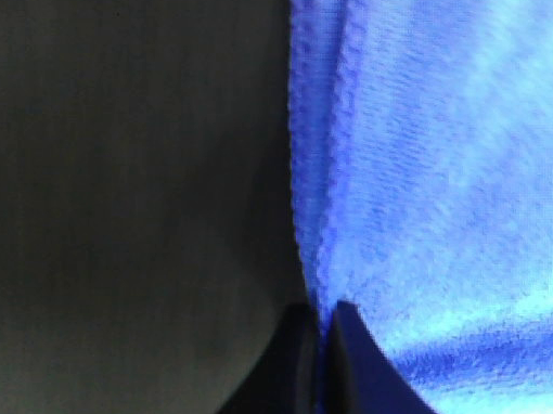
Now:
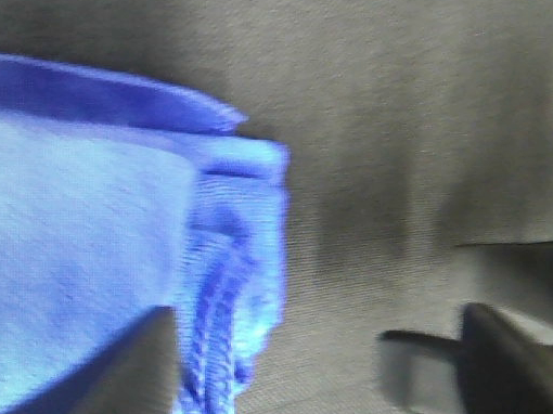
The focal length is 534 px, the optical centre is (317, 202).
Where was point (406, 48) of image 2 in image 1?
out of view
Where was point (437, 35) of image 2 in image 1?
out of view
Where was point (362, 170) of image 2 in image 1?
out of view
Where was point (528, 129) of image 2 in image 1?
out of view
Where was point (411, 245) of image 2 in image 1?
out of view
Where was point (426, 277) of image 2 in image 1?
out of view
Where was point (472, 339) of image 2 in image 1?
on the gripper
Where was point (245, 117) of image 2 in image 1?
out of view
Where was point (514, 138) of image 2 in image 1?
out of view
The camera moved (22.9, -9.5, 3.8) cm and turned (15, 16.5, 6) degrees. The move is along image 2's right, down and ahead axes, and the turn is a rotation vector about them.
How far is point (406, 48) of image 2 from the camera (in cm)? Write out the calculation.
Same point in image 1: out of view, so can't triangulate
Estimated depth ≈ 24.5 cm
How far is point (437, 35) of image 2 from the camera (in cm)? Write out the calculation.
Same point in image 1: out of view, so can't triangulate
Estimated depth ≈ 25.4 cm
